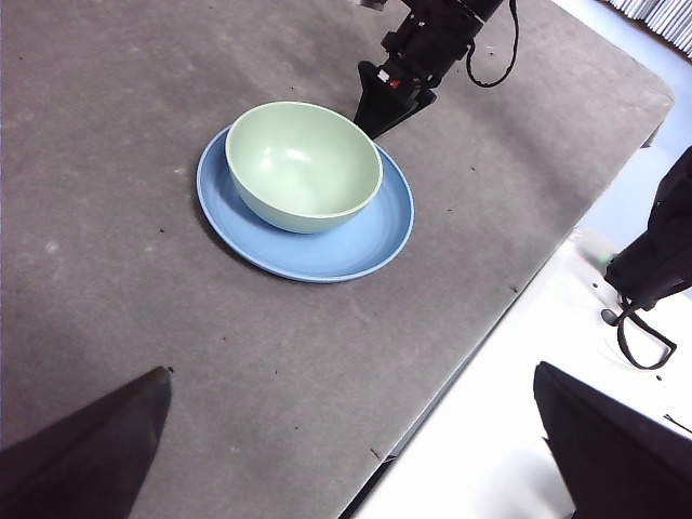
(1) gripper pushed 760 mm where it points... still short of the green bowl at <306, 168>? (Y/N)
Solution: N
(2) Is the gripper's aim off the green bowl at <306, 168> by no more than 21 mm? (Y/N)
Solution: N
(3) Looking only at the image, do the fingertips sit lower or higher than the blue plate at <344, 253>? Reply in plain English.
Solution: The fingertips are lower in the image.
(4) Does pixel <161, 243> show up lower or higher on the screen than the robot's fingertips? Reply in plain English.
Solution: Pixel <161, 243> is higher in the picture.
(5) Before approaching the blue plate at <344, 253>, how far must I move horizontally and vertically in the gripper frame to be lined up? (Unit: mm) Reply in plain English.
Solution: The gripper should go 10 mm to the left and 80 mm down.
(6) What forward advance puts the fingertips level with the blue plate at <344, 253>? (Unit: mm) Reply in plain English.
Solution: It's 316 mm.
